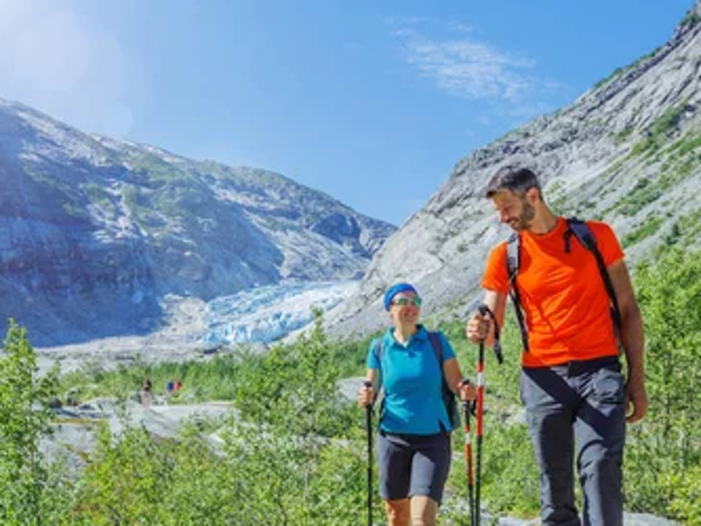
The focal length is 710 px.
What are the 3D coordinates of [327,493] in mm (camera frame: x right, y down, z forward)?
(-569, 5252, 16218)

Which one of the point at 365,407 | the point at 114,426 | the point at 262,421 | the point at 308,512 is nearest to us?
the point at 365,407

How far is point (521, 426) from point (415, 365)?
2327 cm

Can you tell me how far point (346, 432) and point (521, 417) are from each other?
22.2m

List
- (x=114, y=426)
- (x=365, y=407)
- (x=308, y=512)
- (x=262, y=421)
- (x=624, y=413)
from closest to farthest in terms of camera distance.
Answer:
(x=624, y=413) → (x=365, y=407) → (x=308, y=512) → (x=262, y=421) → (x=114, y=426)

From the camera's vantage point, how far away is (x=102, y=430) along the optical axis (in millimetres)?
19403

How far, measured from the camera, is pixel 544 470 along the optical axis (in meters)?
6.21

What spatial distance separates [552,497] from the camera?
19.9ft

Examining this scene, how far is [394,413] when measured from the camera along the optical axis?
278 inches

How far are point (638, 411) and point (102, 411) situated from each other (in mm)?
51595

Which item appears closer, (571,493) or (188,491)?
(571,493)

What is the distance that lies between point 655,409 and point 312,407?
10.3 m

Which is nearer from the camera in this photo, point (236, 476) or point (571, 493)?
point (571, 493)

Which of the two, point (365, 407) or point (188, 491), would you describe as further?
point (188, 491)

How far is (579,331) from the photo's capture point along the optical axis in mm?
6040

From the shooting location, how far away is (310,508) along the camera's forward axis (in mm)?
15674

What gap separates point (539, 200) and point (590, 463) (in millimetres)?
2147

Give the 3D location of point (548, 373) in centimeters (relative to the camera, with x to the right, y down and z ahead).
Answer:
(161, 92, 618)

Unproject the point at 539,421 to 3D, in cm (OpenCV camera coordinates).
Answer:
(156, 134, 622)

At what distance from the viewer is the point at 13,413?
13660mm

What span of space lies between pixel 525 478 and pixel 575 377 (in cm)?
1806

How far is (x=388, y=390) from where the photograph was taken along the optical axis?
713 centimetres

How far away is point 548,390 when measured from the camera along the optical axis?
6.17 meters
